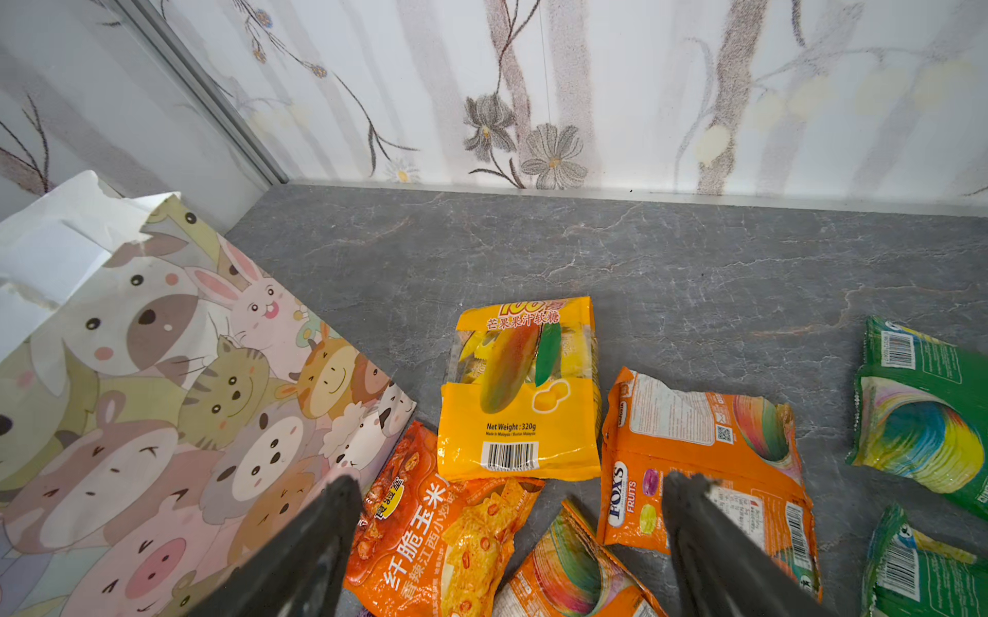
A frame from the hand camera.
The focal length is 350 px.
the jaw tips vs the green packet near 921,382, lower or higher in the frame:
lower
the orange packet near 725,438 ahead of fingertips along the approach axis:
5.0 in
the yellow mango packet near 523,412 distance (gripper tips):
7.8 in
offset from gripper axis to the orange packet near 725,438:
6.5 in right; 4.7 in down
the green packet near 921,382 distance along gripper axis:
5.6 in
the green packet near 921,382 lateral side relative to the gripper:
right
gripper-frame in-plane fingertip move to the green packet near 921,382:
12.4 in right; 3.4 in down
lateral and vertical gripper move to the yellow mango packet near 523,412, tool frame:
0.6 in right; 4.8 in down
